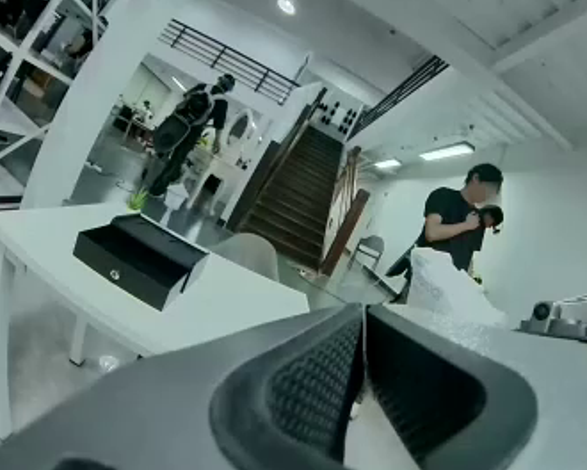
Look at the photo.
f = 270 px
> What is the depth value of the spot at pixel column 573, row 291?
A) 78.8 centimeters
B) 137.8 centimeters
B)
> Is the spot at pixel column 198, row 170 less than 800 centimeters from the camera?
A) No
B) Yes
B)
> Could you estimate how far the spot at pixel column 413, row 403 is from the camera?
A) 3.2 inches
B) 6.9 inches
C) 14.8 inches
A)
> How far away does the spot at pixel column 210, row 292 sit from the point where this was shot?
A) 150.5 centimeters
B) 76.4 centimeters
B)
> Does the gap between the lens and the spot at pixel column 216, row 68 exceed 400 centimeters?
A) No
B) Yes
B)
